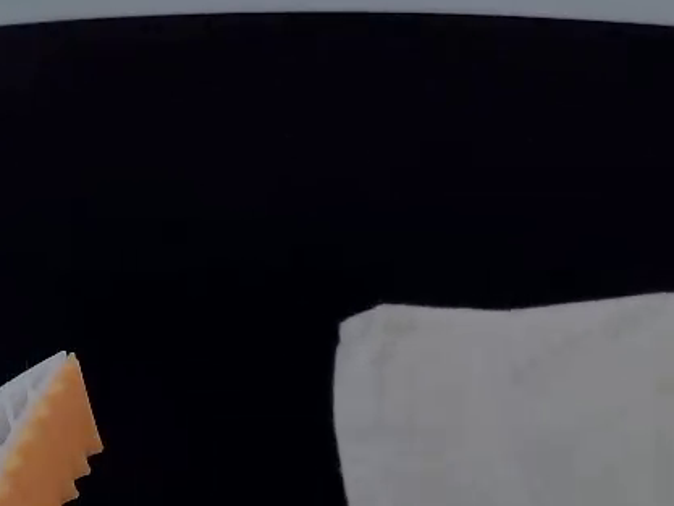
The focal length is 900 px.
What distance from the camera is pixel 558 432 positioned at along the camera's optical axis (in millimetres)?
409

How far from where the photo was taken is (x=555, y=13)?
791 millimetres

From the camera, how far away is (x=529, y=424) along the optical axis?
1.356ft

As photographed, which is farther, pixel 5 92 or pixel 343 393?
pixel 5 92

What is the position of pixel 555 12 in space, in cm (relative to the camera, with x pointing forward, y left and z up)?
(79.1, -20.1, 22.6)

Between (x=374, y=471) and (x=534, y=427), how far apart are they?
0.266ft

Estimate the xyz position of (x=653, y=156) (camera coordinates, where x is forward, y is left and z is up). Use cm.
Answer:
(59.2, -22.1, 6.8)

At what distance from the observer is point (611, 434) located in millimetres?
408

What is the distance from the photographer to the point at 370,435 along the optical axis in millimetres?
407

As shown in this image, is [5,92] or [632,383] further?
[5,92]

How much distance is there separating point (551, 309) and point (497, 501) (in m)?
0.132

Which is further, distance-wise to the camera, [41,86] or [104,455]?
[41,86]

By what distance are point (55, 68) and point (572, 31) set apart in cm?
43.9

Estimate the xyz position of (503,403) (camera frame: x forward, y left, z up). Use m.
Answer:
(0.423, -0.080, -0.073)

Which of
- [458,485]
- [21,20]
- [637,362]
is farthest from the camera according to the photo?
[21,20]

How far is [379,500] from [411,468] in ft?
0.077

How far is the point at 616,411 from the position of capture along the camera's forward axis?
1.373 ft

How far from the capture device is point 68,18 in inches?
30.00

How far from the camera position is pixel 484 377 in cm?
43.6

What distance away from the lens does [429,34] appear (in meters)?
0.714

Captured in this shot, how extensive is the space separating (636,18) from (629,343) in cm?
45.6

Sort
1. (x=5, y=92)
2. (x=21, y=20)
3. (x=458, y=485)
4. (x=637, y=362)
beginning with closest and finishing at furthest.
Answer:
(x=458, y=485) < (x=637, y=362) < (x=5, y=92) < (x=21, y=20)

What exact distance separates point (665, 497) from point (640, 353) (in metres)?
0.094
